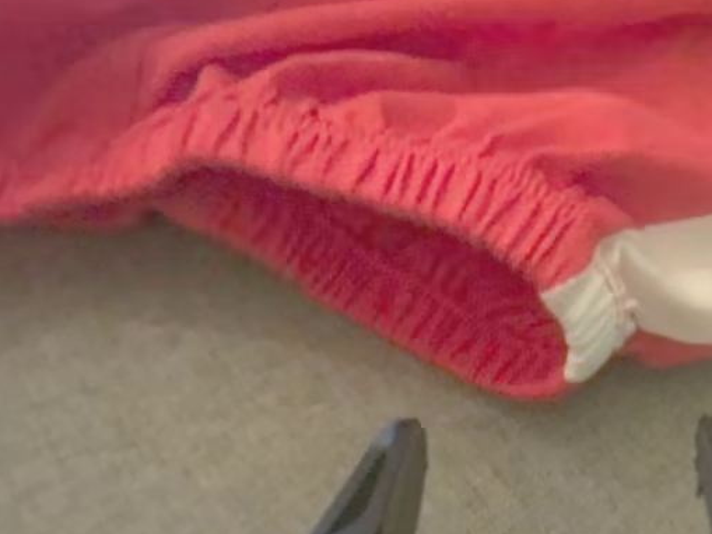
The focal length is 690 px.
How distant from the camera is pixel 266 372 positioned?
15.1cm

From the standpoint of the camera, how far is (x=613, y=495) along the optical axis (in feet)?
0.444

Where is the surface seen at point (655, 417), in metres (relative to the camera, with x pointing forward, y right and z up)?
(0.150, 0.070, -0.035)

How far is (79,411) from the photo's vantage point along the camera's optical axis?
0.143 meters

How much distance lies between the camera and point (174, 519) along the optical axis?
128 millimetres

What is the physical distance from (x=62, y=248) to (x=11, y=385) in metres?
0.036

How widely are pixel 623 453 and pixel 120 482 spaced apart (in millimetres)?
100

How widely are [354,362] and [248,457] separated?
31 millimetres

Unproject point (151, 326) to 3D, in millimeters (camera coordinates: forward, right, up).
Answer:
(158, -41, -13)

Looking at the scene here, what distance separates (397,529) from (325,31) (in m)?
0.117

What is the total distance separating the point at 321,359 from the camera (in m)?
0.154

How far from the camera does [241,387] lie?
0.486 ft

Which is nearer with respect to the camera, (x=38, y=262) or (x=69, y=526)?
(x=69, y=526)

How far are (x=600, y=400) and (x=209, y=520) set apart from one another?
0.284 feet

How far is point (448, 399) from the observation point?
149 millimetres

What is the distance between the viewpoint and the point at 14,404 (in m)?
0.143

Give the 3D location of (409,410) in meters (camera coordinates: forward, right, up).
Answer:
(0.146, 0.011, -0.030)

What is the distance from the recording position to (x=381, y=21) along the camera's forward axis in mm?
172
